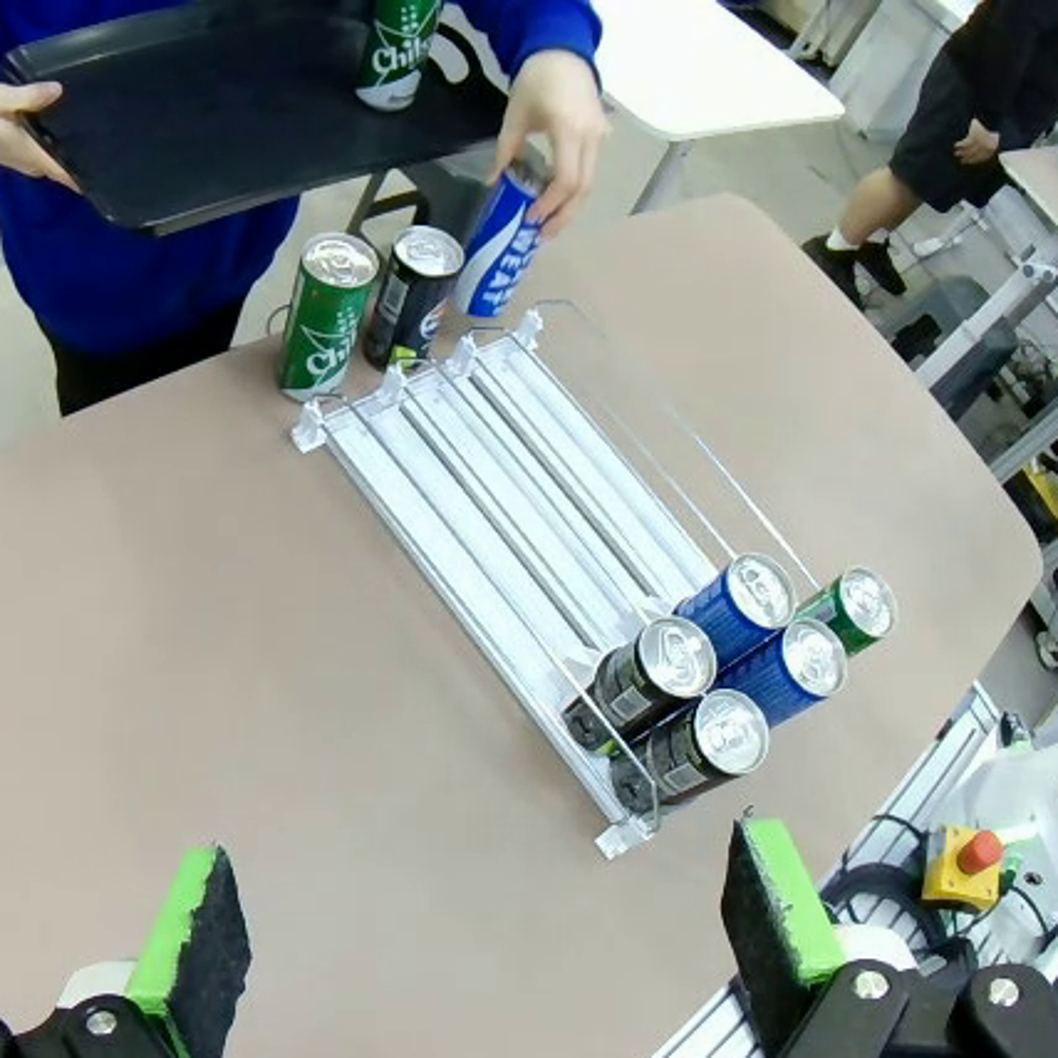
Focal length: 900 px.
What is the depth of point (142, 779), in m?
0.524
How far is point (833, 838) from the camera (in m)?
0.636
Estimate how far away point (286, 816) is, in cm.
53.9
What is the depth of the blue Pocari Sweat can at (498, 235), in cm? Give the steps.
True size ≈ 4.8 cm
Opposite edges: (479, 226), (535, 254)
Size in pixels = sqrt((535 - 479)^2 + (254 - 226)^2) = 63 px
Depth = focal length * true size / size in pixels = 900 * 4.8 / 63 = 68.6 cm
